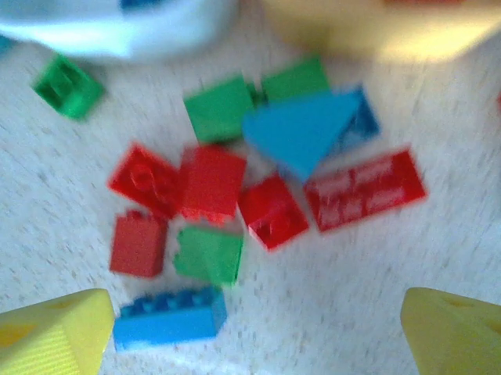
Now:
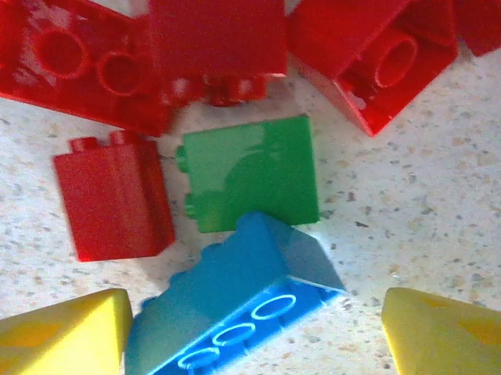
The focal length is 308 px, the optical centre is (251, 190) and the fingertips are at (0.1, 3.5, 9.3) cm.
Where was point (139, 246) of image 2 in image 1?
[144, 271]
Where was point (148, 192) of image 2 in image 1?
[157, 246]
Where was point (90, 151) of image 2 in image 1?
[136, 219]
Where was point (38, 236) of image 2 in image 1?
[85, 250]
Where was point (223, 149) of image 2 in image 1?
[200, 239]
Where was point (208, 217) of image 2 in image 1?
[182, 267]
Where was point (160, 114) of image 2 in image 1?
[175, 212]
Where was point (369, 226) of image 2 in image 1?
[260, 295]
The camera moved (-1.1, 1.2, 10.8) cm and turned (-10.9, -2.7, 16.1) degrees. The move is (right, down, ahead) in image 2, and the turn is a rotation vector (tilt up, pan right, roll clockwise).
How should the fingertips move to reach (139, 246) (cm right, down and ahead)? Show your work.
Same point in image 1: (144, 271)
Lens distortion: small
Corrected for the turn = (144, 271) rotated by (10.9, 2.7, -16.1) degrees = (181, 234)
Parallax in x = 181 - 139 = 42 px
Pixels from centre = 181 - 251 = -70 px
Depth = (focal length * move right - pixels from centre * move ahead) / parallax = (308 * (-1.1) - (-70) * 10.8) / 42 = (-338.8 - (-756)) / 42 = 417.2 / 42 = 9.9 cm
Right of the camera = (x - centre x) * depth / focal length = (139 - 251) * 9.9 / 308 = -3.6 cm
Down from the camera = (y - centre y) * depth / focal length = (246 - 190) * 9.9 / 308 = 1.8 cm
Offset = (right, down, depth) - fingertips = (-3.6, 1.8, 9.9) - (0.1, 3.5, 9.3) = (-3.7, -1.7, 0.6) cm
Between the fingers? maybe
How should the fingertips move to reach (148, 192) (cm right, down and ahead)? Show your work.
Same point in image 1: (157, 246)
Lens distortion: small
Corrected for the turn = (157, 246) rotated by (10.9, 2.7, -16.1) degrees = (185, 208)
Parallax in x = 185 - 148 = 37 px
Pixels from centre = 185 - 251 = -66 px
Depth = (focal length * move right - pixels from centre * move ahead) / parallax = (308 * (-1.1) - (-66) * 10.8) / 37 = (-338.8 - (-712.8)) / 37 = 374 / 37 = 10.1 cm
Right of the camera = (x - centre x) * depth / focal length = (148 - 251) * 10.1 / 308 = -3.4 cm
Down from the camera = (y - centre y) * depth / focal length = (192 - 190) * 10.1 / 308 = 0.1 cm
Offset = (right, down, depth) - fingertips = (-3.4, 0.1, 10.1) - (0.1, 3.5, 9.3) = (-3.5, -3.4, 0.8) cm
Between the fingers? no
